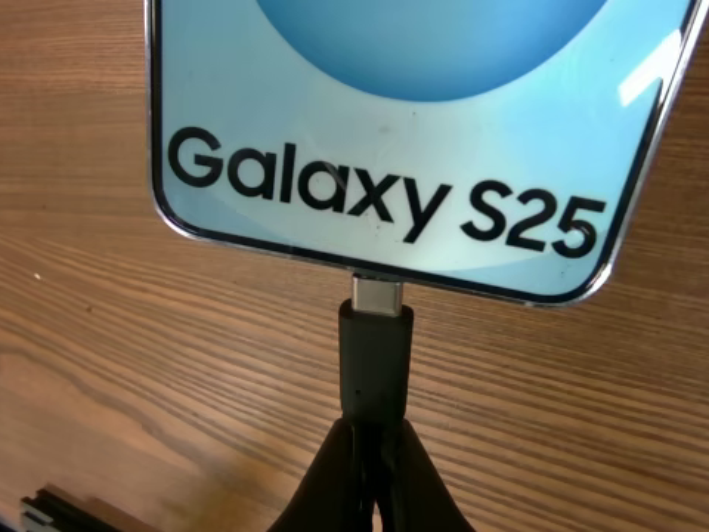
Q1. Can you estimate how far the surface at [328, 282] is from the surface at [37, 405]? Give it in cm. Number only.
A1. 32.1

Q2. How far from the camera would you say the surface at [417, 74] is? Give it in cm. Number only.
A2. 6.0

Q3. Distance of the surface at [37, 405] from the lens? Give it in cm. Number only.
A3. 42.8

Q4. What's the range from the camera to the surface at [70, 384]? Give it in cm. Number only.
A4. 40.3

